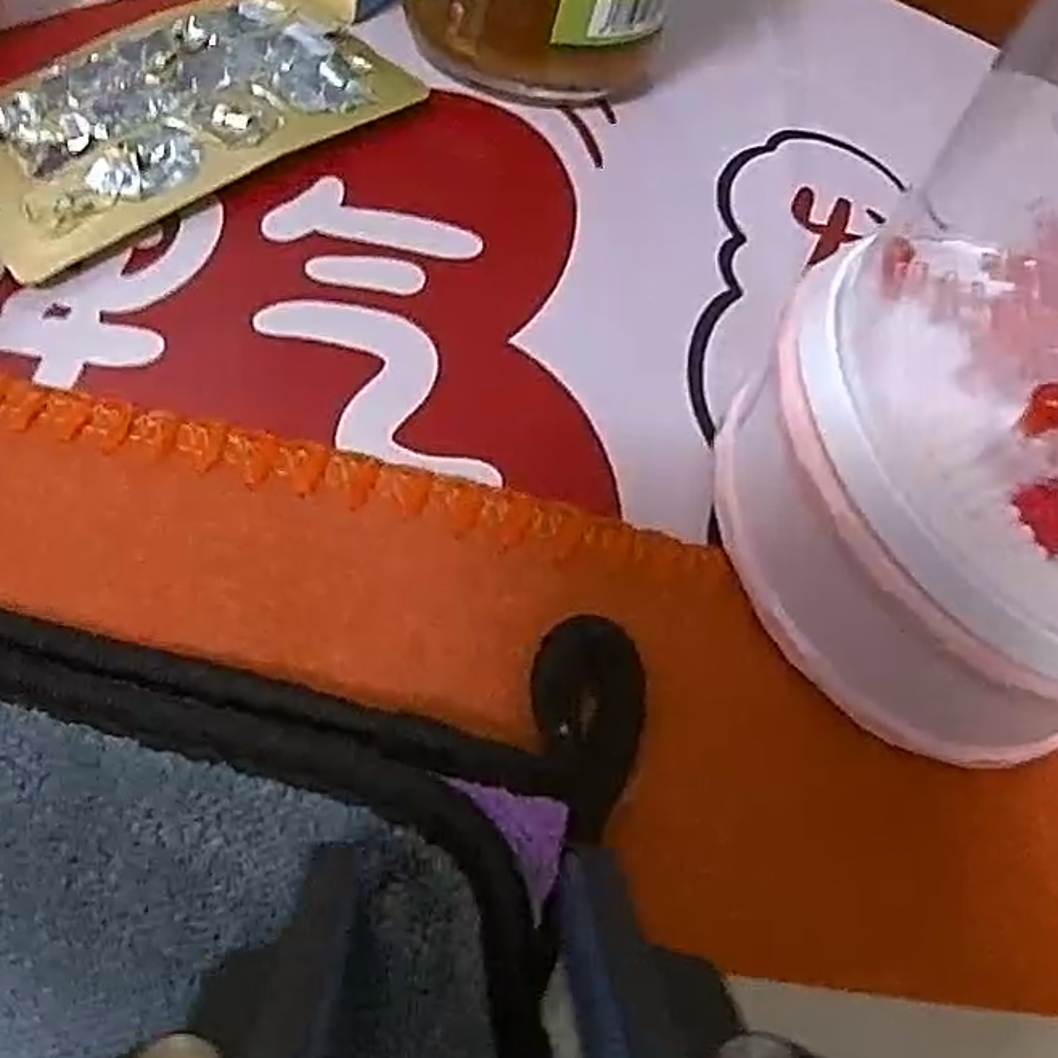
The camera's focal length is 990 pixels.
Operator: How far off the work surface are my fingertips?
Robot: 2.4 cm
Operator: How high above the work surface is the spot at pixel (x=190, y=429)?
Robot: 0.0 cm
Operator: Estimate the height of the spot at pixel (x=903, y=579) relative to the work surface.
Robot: 3.7 cm
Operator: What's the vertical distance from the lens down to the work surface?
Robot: 15.5 cm
